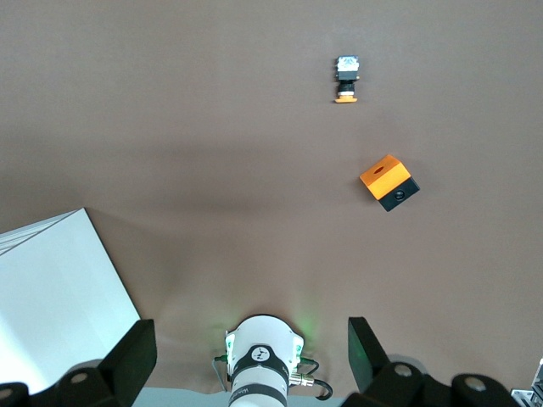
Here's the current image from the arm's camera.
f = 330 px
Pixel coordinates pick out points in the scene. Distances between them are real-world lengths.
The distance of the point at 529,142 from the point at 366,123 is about 31 centimeters.
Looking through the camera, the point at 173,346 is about 82 centimeters away.
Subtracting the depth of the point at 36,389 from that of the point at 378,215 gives 19 centimeters.
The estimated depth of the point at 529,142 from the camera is 61 centimeters.
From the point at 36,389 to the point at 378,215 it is 65 centimeters.
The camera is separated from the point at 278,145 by 64 centimeters.
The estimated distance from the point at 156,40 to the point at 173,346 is 69 centimeters.
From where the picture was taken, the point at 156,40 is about 58 centimeters away.
